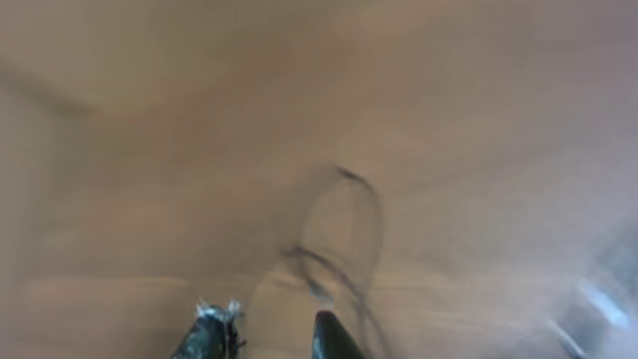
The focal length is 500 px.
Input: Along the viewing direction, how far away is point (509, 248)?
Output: Maybe 42.6cm.
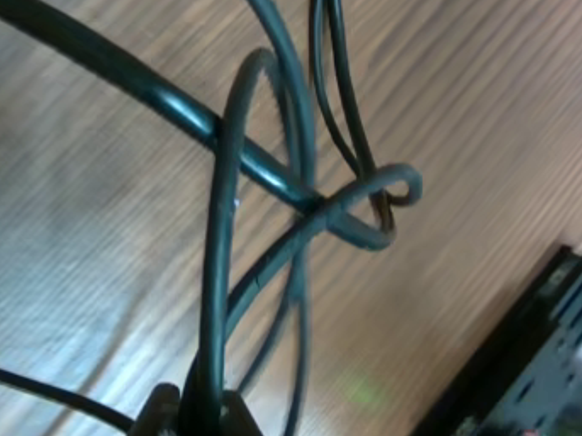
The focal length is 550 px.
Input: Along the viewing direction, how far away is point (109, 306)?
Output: Maybe 18.0cm.
